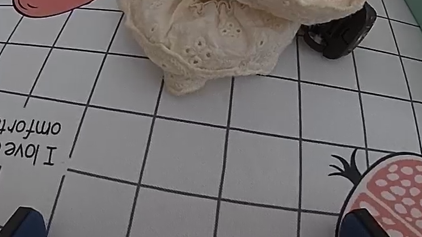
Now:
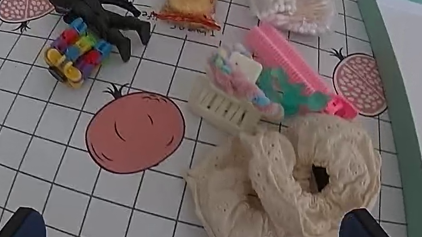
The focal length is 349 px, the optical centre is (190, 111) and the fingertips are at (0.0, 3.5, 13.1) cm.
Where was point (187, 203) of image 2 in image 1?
[123, 33]
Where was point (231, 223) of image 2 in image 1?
[170, 18]
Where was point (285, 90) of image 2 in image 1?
out of view
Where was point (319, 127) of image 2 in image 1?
out of view
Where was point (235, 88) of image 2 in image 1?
out of view
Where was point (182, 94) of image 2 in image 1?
out of view
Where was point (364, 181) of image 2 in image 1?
out of view
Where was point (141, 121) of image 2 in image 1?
out of view
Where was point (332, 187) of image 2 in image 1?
out of view
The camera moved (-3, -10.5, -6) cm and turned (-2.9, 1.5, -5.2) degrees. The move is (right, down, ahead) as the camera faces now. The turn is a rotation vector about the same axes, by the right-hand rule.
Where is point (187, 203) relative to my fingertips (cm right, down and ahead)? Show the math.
Same point in image 1: (123, 33)
Lens distortion: small
With the camera's turn undone = (123, 33) rotated by (2.9, -1.5, 5.2) degrees = (121, 7)
Disparity in y = 7 - 203 = -196 px
Pixels from centre = 7 - 111 = -104 px
Depth = (focal length * move down - pixels from centre * move ahead) / disparity = (349 * (-10.5) - (-104) * (-6)) / (-196) = (-3664.5 - 624) / (-196) = -4288.5 / (-196) = 21.9 cm
Right of the camera ~ -0.2 cm
Down from the camera ~ 5.9 cm
Offset = (right, down, depth) - fingertips = (-0.2, 5.9, 21.9) - (0.0, 3.5, 13.1) = (-0.2, 2.4, 8.8) cm
Is that point where the fingertips would close? no
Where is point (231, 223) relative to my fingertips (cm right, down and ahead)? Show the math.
Same point in image 1: (170, 18)
Lens distortion: small
With the camera's turn undone = (170, 18) rotated by (2.9, -1.5, 5.2) degrees = (170, -3)
Disparity in y = -3 - 223 = -226 px
Pixels from centre = -3 - 111 = -114 px
Depth = (focal length * move down - pixels from centre * move ahead) / disparity = (349 * (-10.5) - (-114) * (-6)) / (-226) = (-3664.5 - 684) / (-226) = -4348.5 / (-226) = 19.2 cm
Right of the camera ~ 2.3 cm
Down from the camera ~ 6.4 cm
Offset = (right, down, depth) - fingertips = (2.3, 6.4, 19.2) - (0.0, 3.5, 13.1) = (2.3, 2.9, 6.1) cm
Is that point where the fingertips would close? no
